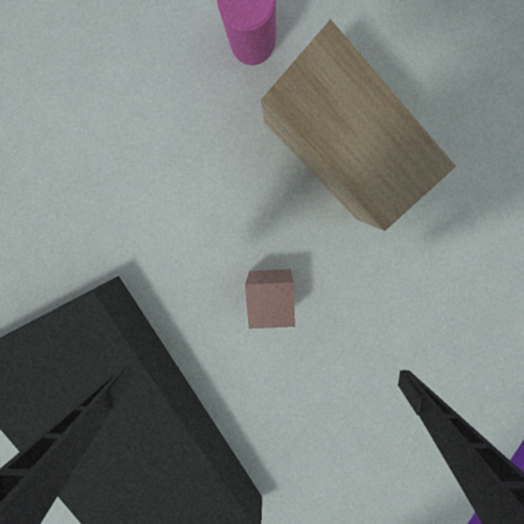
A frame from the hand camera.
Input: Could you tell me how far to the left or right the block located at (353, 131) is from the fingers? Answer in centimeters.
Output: It's 4.1 centimeters right.
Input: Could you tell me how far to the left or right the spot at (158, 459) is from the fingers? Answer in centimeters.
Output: It's 7.9 centimeters left.
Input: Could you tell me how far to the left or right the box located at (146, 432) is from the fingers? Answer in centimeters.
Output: It's 8.5 centimeters left.
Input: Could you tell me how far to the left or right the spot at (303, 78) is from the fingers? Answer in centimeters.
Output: It's 1.7 centimeters right.
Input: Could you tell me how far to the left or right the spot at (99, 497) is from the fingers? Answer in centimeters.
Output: It's 12.9 centimeters left.
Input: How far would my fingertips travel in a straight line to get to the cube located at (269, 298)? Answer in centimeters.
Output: It measures 6.6 centimeters.
